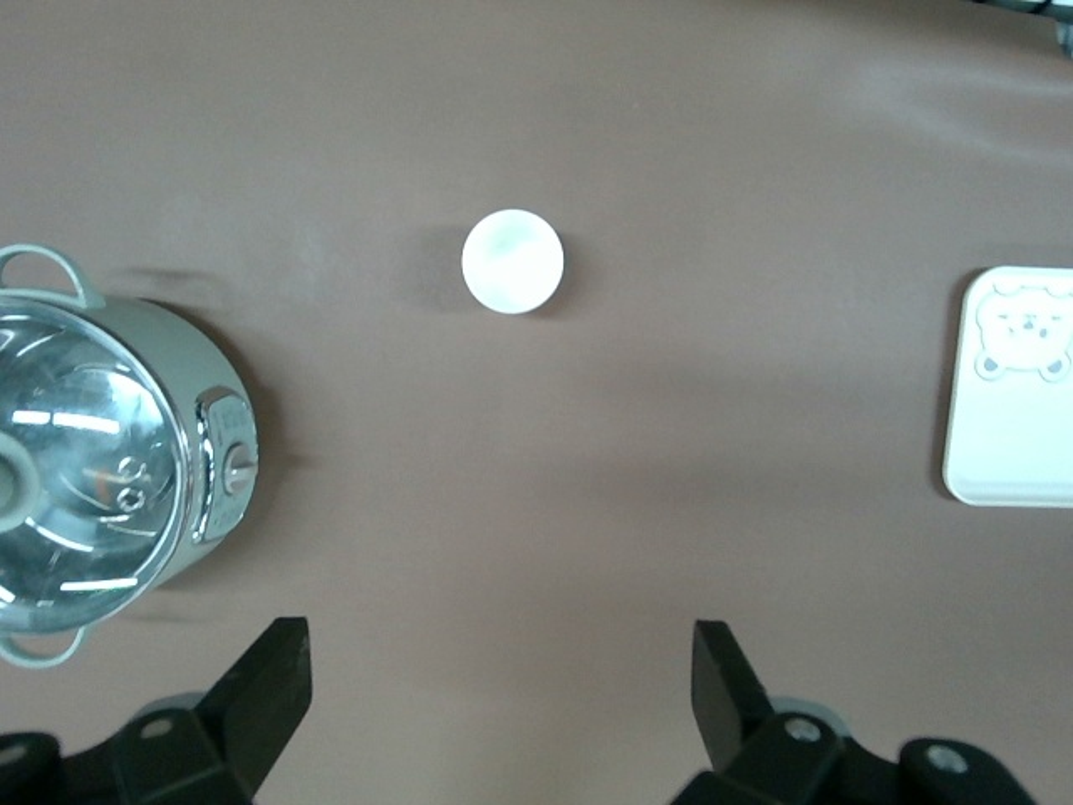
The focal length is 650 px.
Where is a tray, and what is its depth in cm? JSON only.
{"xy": [1015, 386], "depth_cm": 60.2}
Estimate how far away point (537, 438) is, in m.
0.596
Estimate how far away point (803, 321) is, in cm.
59.1
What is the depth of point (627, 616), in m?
0.622
